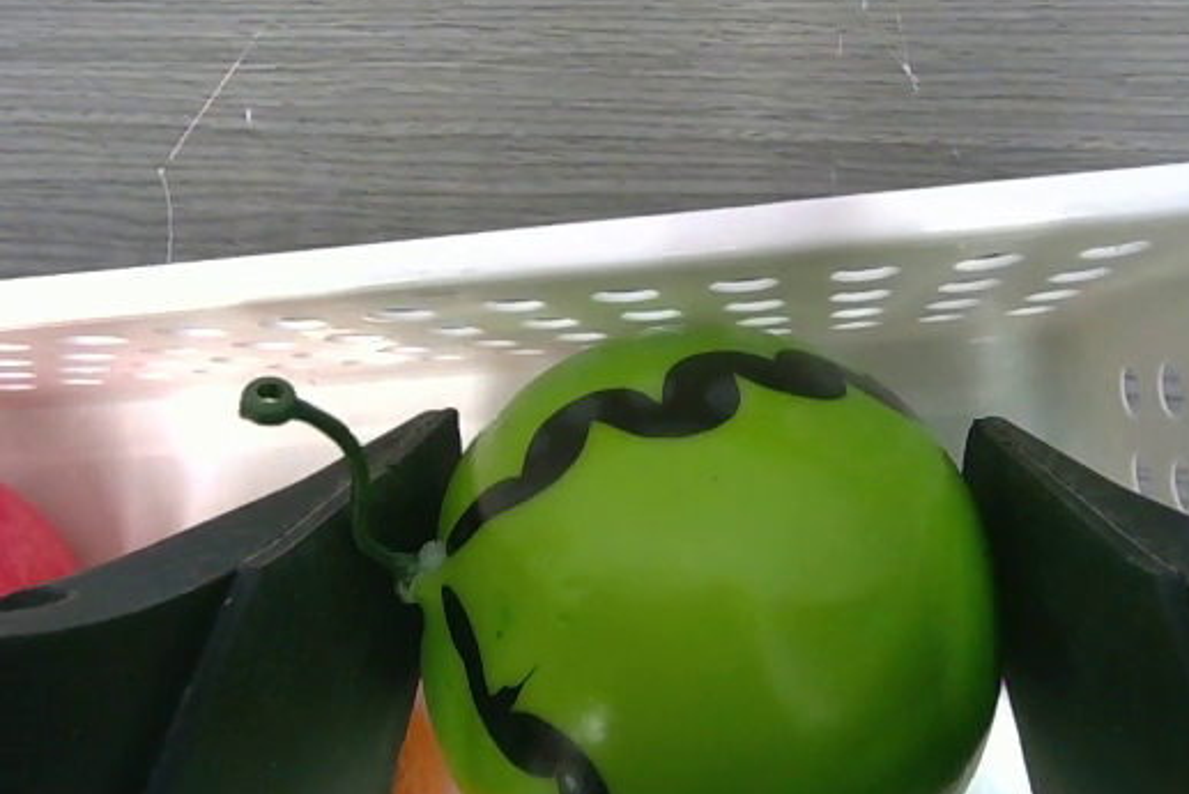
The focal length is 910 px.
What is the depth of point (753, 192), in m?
0.19
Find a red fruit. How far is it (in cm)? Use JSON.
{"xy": [37, 558], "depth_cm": 15.8}
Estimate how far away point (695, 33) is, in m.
0.19
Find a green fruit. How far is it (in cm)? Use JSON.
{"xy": [707, 599], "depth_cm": 9.2}
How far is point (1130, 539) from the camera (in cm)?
9.2
